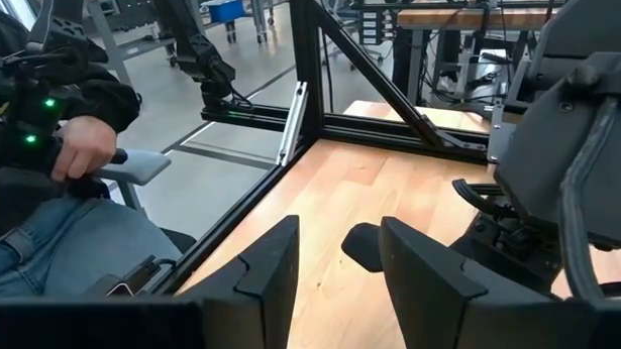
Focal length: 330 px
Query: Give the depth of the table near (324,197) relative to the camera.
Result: approx. 18.8 in
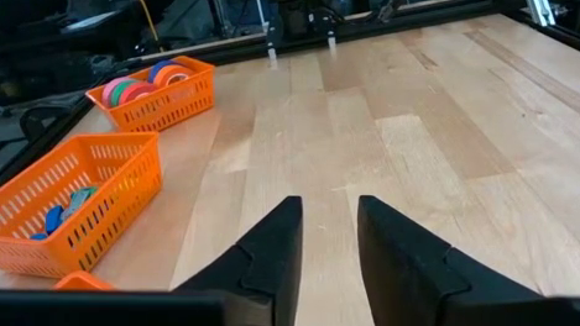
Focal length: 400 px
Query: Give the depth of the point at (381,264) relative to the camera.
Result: approx. 3.3 in
